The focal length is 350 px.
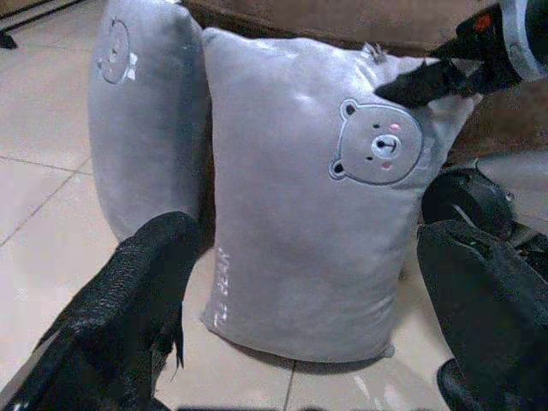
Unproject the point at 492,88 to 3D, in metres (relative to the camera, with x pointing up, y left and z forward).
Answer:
(0.098, -0.177, 0.289)

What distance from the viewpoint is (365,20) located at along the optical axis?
369 millimetres

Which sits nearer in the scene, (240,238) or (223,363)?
(240,238)

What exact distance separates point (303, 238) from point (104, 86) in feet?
1.044

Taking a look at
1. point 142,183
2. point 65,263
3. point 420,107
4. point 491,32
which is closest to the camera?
point 491,32

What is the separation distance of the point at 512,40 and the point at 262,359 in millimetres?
476

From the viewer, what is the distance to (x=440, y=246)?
91 mm

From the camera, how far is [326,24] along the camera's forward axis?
0.382 meters

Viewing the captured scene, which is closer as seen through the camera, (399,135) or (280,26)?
(399,135)

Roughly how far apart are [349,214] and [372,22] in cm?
20.6

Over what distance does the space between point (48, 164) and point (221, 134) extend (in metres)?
0.672

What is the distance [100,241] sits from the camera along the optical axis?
665 mm

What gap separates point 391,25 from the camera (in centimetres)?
36.4

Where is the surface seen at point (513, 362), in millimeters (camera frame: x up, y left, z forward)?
(-30, -45, 67)

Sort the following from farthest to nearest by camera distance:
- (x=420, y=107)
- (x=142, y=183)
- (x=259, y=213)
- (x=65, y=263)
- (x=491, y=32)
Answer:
(x=65, y=263)
(x=142, y=183)
(x=259, y=213)
(x=420, y=107)
(x=491, y=32)

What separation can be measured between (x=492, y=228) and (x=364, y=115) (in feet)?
0.522

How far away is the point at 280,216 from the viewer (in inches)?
14.10

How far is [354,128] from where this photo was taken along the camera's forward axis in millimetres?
318

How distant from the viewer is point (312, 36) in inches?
15.43

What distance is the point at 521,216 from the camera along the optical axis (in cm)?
31.6

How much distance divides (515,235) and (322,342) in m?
0.244

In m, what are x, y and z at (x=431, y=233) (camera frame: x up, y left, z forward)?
(-0.007, -0.042, 0.096)
